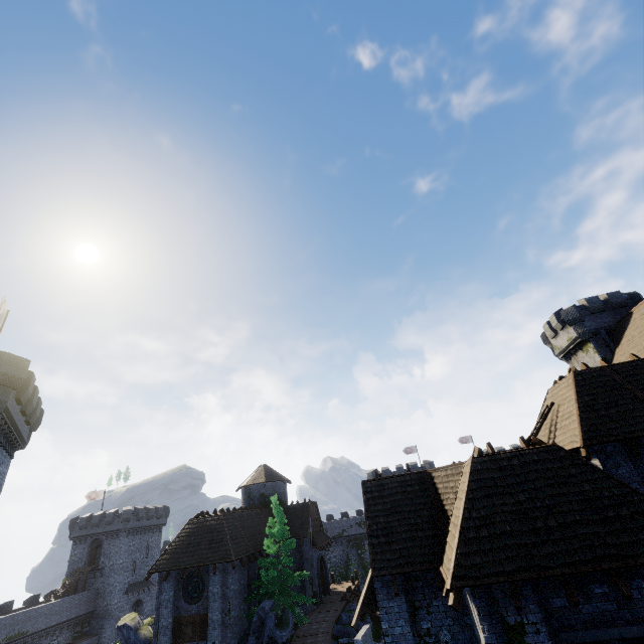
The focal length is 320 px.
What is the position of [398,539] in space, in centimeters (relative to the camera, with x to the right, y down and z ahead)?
(301, 852, 1259)

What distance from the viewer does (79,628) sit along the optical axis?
152ft

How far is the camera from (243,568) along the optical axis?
2558 centimetres

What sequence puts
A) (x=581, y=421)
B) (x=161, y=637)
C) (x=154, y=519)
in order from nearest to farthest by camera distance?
(x=581, y=421) < (x=161, y=637) < (x=154, y=519)

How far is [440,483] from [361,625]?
78.9ft

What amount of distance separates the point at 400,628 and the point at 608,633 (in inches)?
241

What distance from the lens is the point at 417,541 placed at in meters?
12.3

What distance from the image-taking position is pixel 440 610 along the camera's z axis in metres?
11.3

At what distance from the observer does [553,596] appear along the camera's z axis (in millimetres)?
8734

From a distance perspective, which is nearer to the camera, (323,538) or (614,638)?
(614,638)

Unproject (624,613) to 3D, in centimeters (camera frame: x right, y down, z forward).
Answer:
(779, 751, 830)

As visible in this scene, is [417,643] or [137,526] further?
[137,526]

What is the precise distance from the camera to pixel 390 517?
13.4 meters

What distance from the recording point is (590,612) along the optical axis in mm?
8445

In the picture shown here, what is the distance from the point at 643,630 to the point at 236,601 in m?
24.9

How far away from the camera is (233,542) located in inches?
997

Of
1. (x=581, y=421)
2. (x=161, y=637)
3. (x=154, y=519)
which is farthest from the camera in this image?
(x=154, y=519)

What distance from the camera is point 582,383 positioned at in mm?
14516

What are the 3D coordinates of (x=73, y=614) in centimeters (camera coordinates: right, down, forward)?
(-3507, 4133, 4553)

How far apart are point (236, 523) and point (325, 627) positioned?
1055 centimetres

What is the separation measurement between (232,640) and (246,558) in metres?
4.87

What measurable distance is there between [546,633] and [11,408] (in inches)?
1077

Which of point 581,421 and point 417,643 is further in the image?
point 581,421
